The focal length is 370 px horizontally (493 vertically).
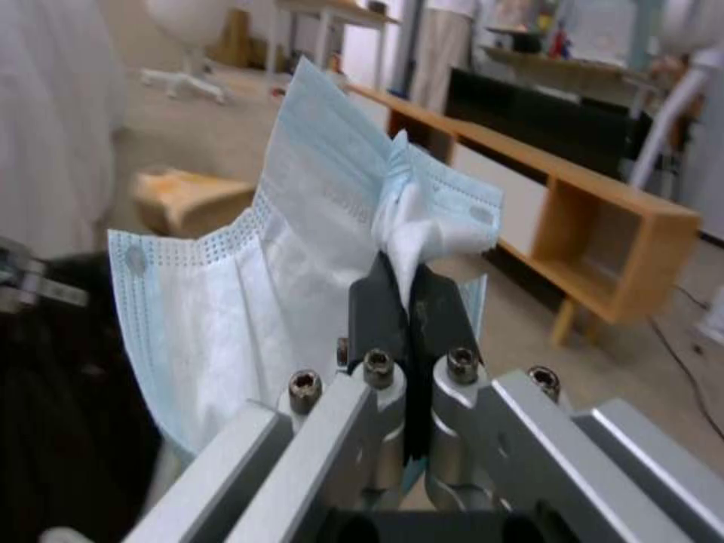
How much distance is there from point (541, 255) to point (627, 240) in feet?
0.914

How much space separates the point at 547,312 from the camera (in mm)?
1339

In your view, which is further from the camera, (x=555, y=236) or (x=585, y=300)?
(x=555, y=236)

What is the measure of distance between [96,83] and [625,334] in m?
1.934

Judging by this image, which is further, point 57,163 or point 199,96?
point 199,96

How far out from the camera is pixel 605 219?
50.58 inches

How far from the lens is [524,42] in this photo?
2795 millimetres

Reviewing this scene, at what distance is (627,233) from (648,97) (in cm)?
145.7

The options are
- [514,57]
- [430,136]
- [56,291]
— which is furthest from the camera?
[514,57]

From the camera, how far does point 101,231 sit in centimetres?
106.1

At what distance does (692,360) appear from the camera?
4.257 feet

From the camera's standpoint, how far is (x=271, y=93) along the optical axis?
154.22 inches

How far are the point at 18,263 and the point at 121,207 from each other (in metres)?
1.150

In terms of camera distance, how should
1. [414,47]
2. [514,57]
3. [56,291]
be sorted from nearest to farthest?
[56,291], [514,57], [414,47]

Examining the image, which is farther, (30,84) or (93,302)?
(30,84)

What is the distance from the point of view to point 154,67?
316.6cm

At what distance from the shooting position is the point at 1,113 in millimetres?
547

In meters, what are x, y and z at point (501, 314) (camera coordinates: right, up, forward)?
(0.471, -0.108, 1.254)

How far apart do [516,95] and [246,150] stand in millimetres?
1426

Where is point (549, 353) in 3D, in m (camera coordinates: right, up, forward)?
(0.576, -0.187, 1.133)

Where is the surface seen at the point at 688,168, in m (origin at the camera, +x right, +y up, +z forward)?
(2.721, 0.653, 3.059)

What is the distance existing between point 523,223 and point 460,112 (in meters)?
0.808

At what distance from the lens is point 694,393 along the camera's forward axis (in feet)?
3.717
